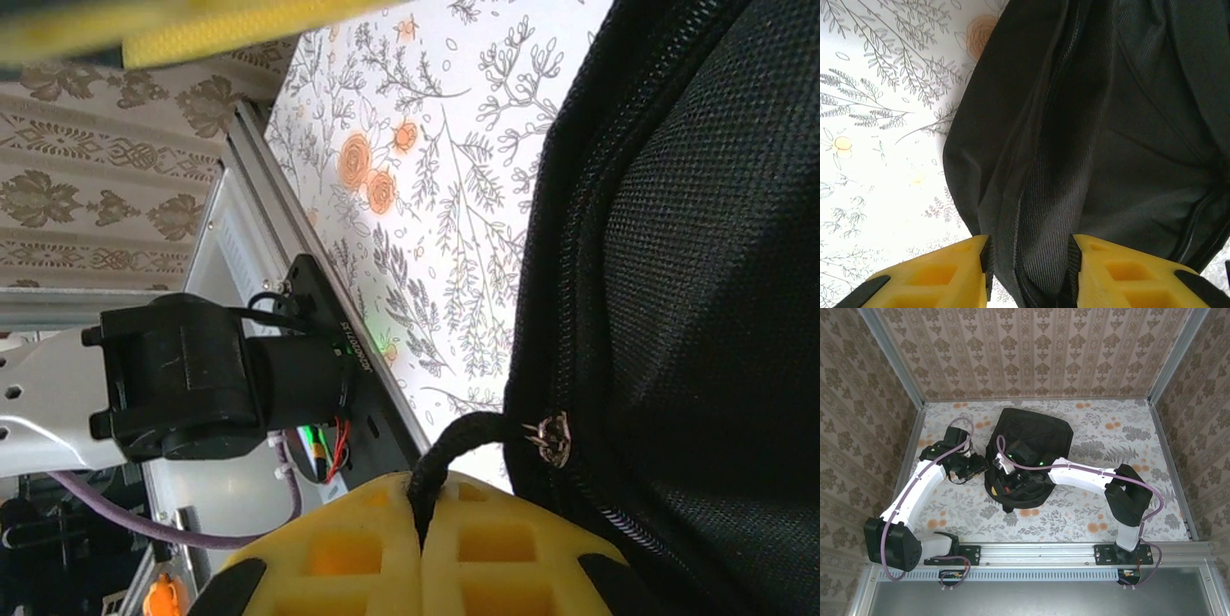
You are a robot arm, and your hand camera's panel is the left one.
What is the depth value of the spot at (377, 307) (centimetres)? 33.3 cm
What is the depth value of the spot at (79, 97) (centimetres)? 44.0 cm
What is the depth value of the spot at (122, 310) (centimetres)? 26.2 cm
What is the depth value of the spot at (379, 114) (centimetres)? 33.1 cm
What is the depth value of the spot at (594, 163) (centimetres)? 8.7 cm
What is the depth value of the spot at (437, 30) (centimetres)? 29.0 cm
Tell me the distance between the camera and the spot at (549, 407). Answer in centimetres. 9.4 cm
